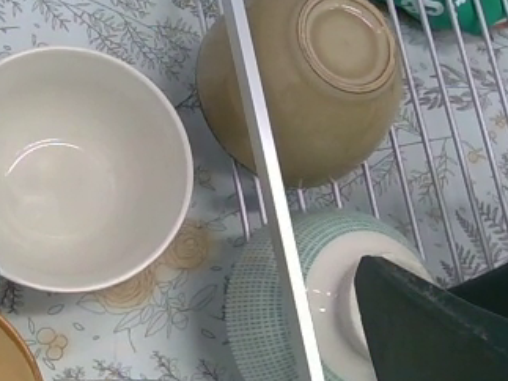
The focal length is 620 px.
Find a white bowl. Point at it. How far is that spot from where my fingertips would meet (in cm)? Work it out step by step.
Where the fingertips would meet: pixel (175, 269), depth ≈ 14.9 cm
White bowl: pixel (65, 166), depth ≈ 33.1 cm
Ahead = object depth - fingertip depth = 33.1 - 14.9 = 18.2 cm
Right of the fingertips ≈ -6.1 cm
Down from the fingertips ≈ -3.3 cm
Total distance = √(ahead² + right² + down²) = √(18.2² + (-6.1)² + (-3.3)²) = 19.5 cm
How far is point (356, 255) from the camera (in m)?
0.278
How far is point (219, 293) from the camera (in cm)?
35.1
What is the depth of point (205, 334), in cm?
34.3
